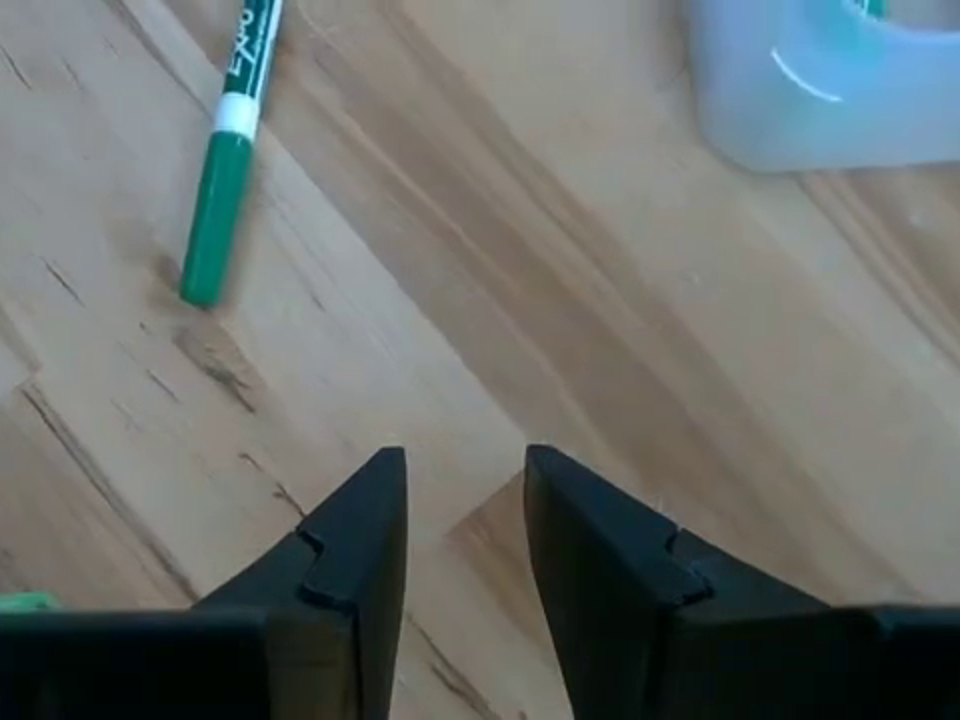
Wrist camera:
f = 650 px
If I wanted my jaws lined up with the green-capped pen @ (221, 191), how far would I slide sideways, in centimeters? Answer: Left: 6.0 cm
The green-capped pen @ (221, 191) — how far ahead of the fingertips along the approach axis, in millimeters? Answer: 79 mm
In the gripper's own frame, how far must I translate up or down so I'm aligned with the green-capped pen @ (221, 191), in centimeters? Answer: Up: 3.8 cm
